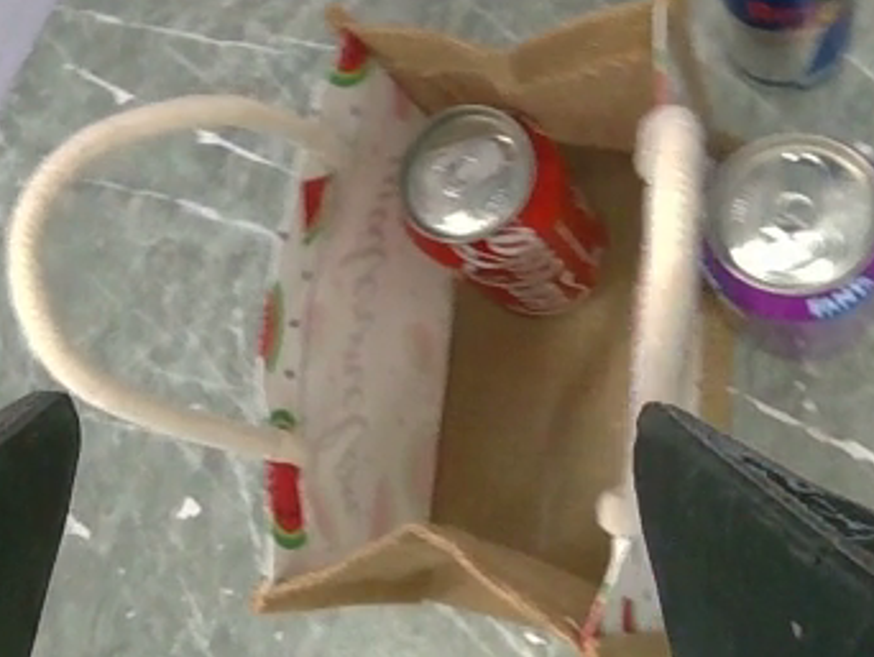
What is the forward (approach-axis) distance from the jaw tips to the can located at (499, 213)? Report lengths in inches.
6.9 in
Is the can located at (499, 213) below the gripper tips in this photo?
No
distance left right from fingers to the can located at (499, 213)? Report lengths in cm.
Right by 4.6 cm
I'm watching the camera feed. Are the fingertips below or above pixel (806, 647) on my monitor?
Above
